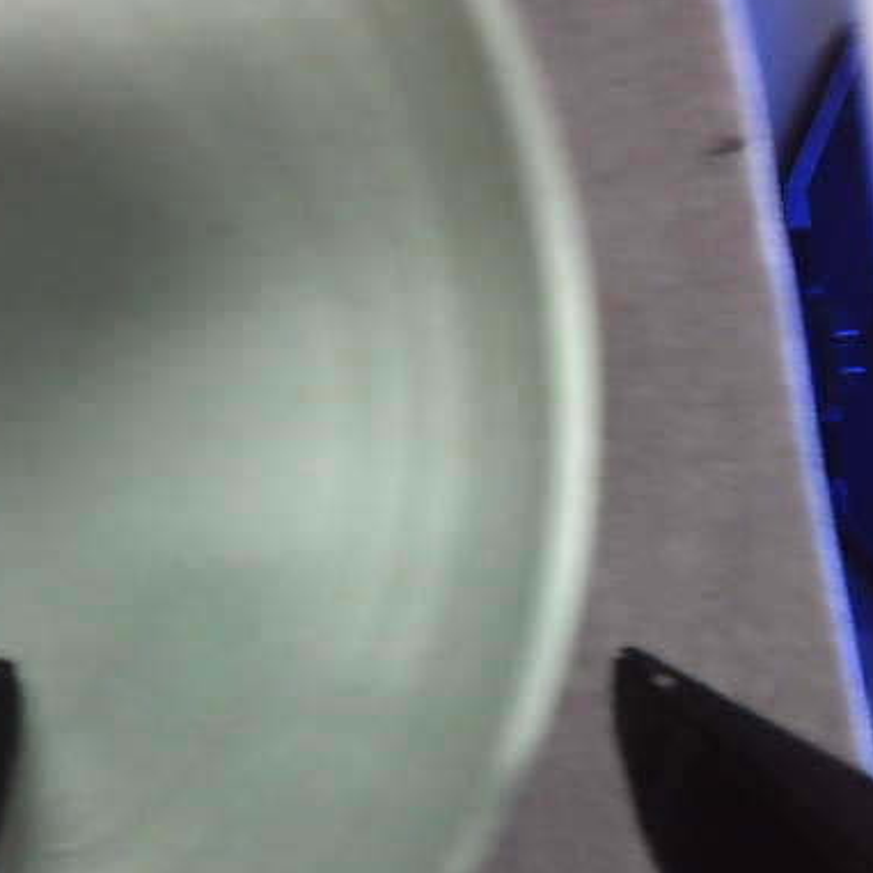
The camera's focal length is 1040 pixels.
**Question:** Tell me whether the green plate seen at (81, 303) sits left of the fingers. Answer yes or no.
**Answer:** Yes.

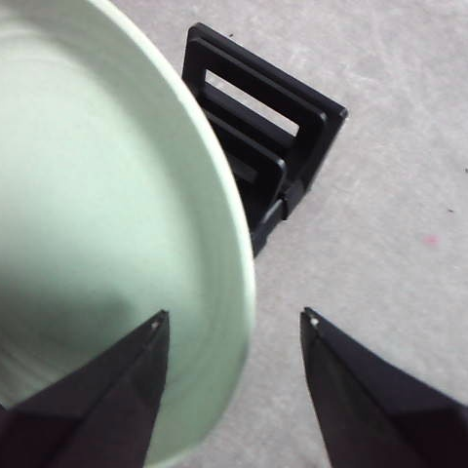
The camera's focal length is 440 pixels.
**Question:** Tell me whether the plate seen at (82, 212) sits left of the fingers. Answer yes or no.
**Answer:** Yes.

